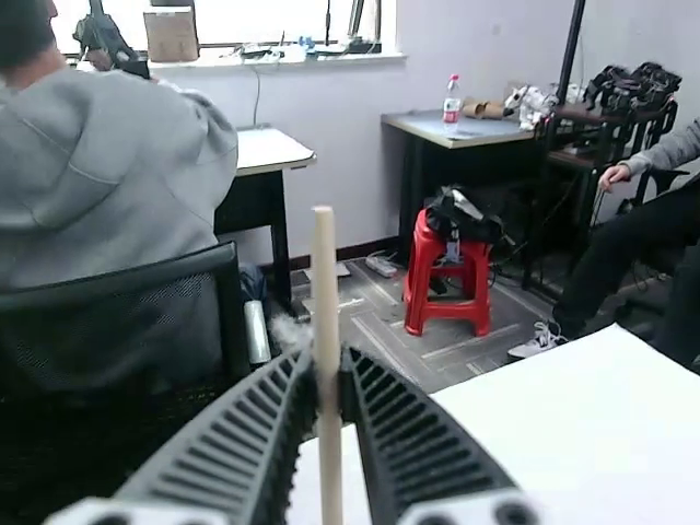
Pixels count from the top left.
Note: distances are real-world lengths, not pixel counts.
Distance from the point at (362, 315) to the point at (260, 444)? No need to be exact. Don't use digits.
Two hundred ten centimetres.
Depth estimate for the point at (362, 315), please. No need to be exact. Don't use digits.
Two hundred eighteen centimetres.
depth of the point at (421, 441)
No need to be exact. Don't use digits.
Nine centimetres.
